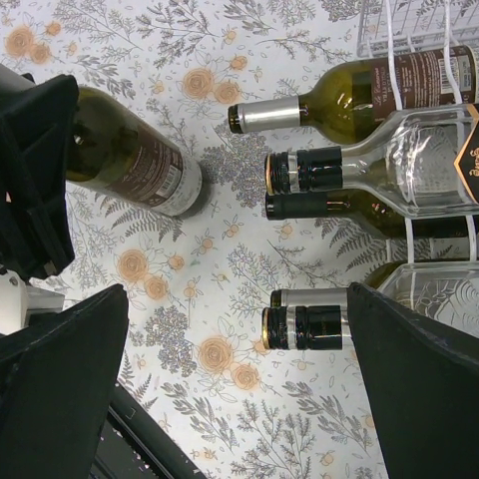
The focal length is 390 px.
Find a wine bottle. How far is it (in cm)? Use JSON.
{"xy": [454, 160], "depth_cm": 22.1}
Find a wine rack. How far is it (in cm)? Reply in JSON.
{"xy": [468, 20], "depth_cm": 41.9}
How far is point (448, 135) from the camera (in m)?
0.218
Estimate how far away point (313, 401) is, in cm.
42.0
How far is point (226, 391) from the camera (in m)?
0.441
